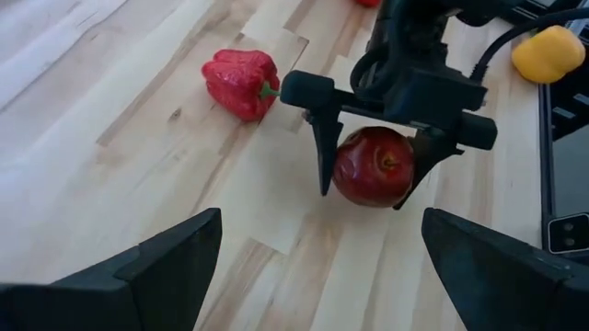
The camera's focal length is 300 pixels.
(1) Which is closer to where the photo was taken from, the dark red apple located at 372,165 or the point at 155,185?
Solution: The dark red apple located at 372,165.
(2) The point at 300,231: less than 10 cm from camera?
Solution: No.
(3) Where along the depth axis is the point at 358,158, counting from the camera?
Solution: 24.0 cm.
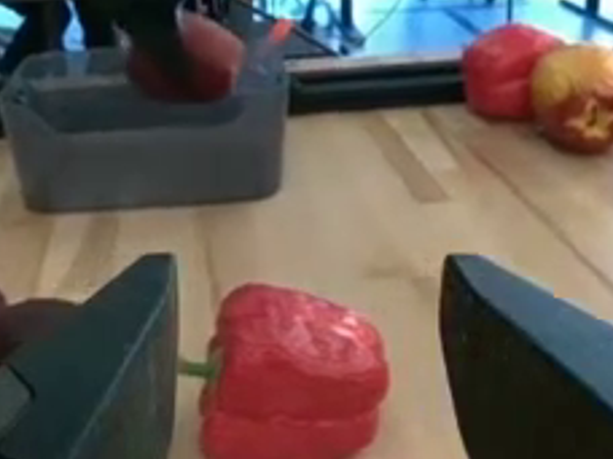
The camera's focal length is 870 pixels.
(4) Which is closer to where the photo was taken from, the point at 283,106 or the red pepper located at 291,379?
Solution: The red pepper located at 291,379.
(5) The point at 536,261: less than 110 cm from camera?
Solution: Yes.
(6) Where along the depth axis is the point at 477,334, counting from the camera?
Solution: 9.6 cm.
